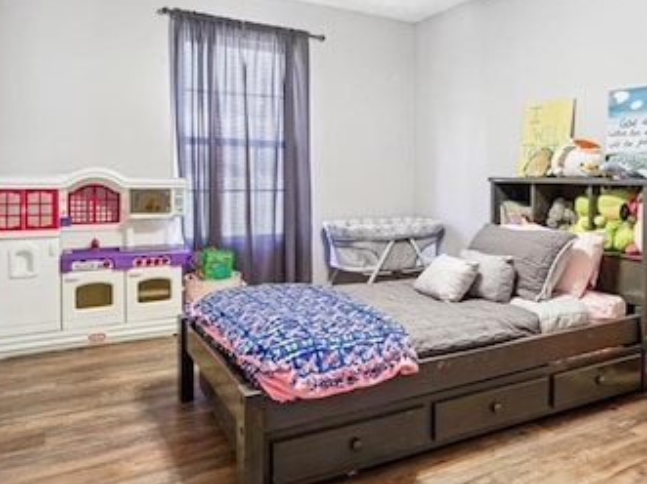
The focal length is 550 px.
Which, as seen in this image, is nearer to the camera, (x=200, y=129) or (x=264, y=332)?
(x=264, y=332)

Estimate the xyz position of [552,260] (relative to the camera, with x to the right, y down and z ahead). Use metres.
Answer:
(1.27, 0.10, 2.94)

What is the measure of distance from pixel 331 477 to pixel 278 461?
239mm

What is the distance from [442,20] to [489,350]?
348 centimetres

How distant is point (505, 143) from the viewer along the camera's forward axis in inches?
164

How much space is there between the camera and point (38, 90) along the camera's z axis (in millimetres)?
4058

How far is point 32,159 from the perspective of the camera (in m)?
4.11

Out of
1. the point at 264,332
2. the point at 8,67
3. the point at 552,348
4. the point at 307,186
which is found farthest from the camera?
the point at 307,186

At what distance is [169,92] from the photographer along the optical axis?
14.4 ft

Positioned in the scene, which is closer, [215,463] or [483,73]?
[215,463]

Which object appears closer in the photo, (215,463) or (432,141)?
(215,463)

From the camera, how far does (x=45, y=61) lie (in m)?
4.05

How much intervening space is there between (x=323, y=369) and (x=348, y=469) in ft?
1.46

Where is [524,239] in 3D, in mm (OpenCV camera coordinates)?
(1182, -23, 3111)

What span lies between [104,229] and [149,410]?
1624 millimetres

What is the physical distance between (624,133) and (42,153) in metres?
3.95

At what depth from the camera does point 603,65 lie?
3298 millimetres

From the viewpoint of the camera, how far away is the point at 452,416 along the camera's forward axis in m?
2.40

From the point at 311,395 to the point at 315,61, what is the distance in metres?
3.54

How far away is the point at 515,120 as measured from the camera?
4052mm

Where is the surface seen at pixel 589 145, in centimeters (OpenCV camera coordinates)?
(171, -62, 332)

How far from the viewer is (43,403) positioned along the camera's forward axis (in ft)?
10.1

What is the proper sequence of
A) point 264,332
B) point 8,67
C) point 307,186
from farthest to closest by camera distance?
point 307,186 > point 8,67 > point 264,332
